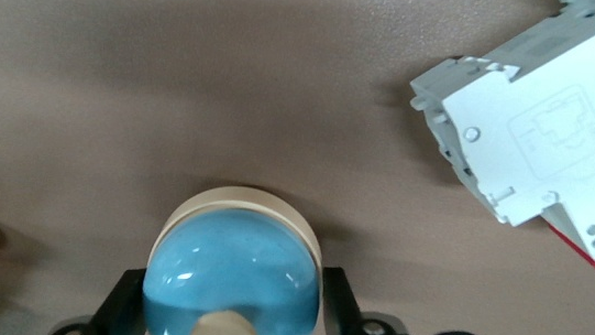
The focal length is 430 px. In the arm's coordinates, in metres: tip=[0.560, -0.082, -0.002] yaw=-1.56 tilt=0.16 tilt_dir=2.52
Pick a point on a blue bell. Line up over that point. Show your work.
Blue bell: at (227, 261)
Where the gripper would land: (233, 285)
Error right in the picture ≈ 0.003 m
Error up in the picture ≈ 0.029 m
Picture right, in the arm's axes = (cos(yaw), sin(yaw)) = (cos(-1.56), sin(-1.56)) = (0.011, -1.000)
Picture up, in the arm's axes = (-sin(yaw), cos(yaw)) = (1.000, 0.011)
Move = error right × picture right + error up × picture up = 0.003 × (0.011, -1.000) + 0.029 × (1.000, 0.011) = (0.029, -0.003) m
Goal = tip + move = (0.560, -0.082) + (0.029, -0.003) = (0.589, -0.085) m
Distance to move = √(0.029² + (-0.003)²) = 0.029 m
Lined up to begin with (within 0.02 m)? 0.029 ≥ 0.02, so no
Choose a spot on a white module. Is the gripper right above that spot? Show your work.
White module: at (524, 140)
Where the gripper would land: (233, 285)
Error right in the picture ≈ 0.083 m
Error up in the picture ≈ 0.067 m
Picture right, in the arm's axes = (cos(yaw), sin(yaw)) = (cos(-1.56), sin(-1.56)) = (0.011, -1.000)
Picture up, in the arm's axes = (-sin(yaw), cos(yaw)) = (1.000, 0.011)
Move = error right × picture right + error up × picture up = 0.083 × (0.011, -1.000) + 0.067 × (1.000, 0.011) = (0.068, -0.082) m
Goal = tip + move = (0.560, -0.082) + (0.068, -0.082) = (0.628, -0.164) m
Distance to move = √(0.068² + (-0.082)²) = 0.107 m
Lined up (within 0.02 m)? 0.107 ≥ 0.02, so no
